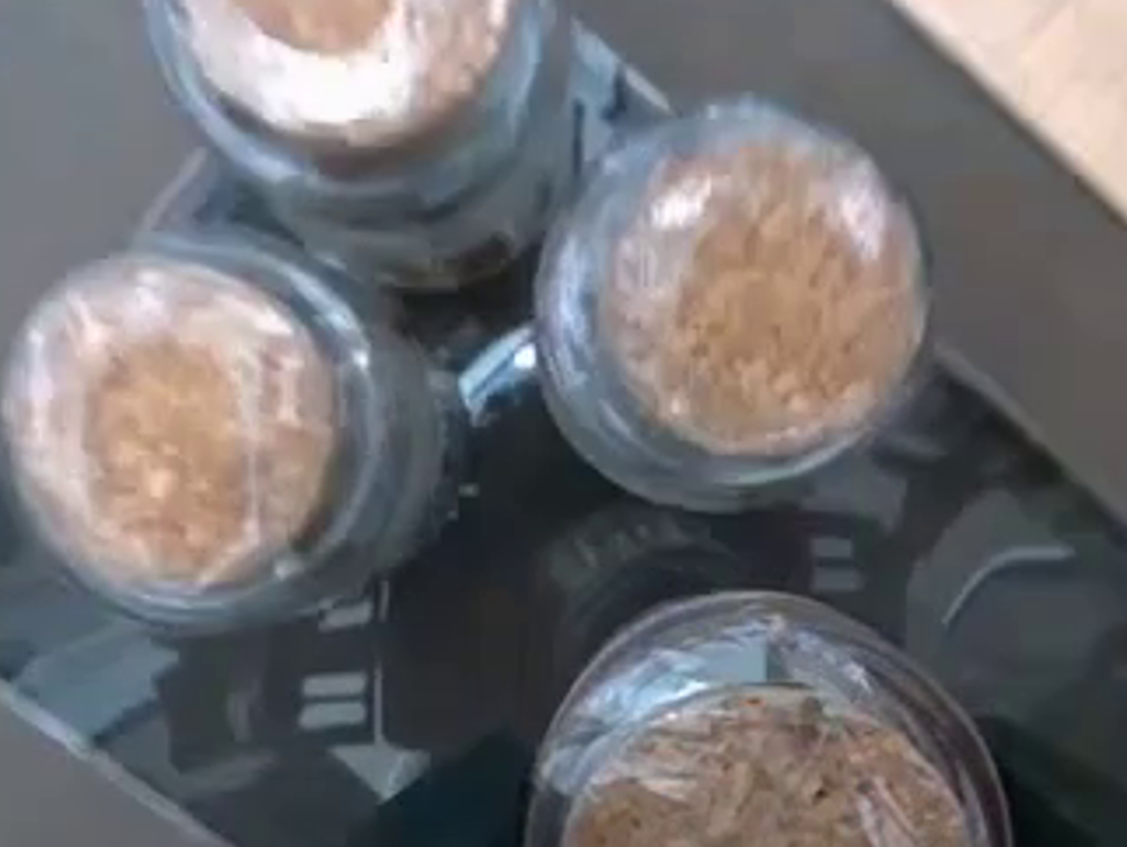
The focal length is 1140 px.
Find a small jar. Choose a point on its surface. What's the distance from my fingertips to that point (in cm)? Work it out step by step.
Where the fingertips would meet: at (741, 790), depth ≈ 11.0 cm
Small jar: at (225, 421), depth ≈ 10.2 cm
Ahead = object depth − fingertip depth = 10.2 − 11.0 = -0.8 cm
Right of the fingertips ≈ -4.7 cm
Down from the fingertips ≈ -3.4 cm
Total distance = √(ahead² + right² + down²) = √((-0.8)² + (-4.7)² + (-3.4)²) = 5.9 cm
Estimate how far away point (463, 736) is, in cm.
16.7
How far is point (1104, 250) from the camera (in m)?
0.17
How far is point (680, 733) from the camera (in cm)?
8.2
